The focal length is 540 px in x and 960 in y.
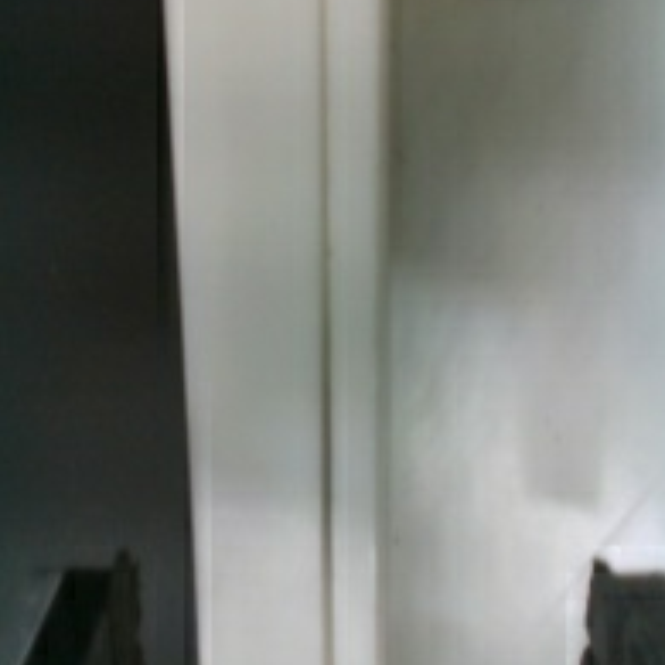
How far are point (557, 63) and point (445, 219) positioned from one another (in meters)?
0.023

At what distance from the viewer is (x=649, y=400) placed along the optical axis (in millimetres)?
95

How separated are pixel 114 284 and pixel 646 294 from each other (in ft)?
0.326

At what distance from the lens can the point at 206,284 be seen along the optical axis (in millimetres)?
74

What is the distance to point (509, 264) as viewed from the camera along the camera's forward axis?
9.5 cm

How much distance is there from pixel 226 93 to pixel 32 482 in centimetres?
8.4

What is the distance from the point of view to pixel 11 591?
128 mm

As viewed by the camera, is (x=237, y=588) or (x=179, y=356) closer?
(x=237, y=588)

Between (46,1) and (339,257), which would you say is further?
(46,1)

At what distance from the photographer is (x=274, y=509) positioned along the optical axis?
7.9 cm

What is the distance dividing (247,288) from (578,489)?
6.6 cm

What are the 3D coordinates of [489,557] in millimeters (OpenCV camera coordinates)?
(30, 24, 105)

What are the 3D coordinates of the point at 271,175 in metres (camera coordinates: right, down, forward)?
(-0.008, -0.012, 0.071)

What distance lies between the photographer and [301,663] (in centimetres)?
8.4

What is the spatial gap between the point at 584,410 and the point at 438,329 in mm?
27

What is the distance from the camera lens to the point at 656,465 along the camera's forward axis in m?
0.097

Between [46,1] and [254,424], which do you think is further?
[46,1]

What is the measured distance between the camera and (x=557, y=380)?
0.097m

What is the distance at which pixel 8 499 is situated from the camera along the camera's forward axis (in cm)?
12.4

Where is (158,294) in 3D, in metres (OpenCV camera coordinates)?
(-0.035, -0.004, 0.108)
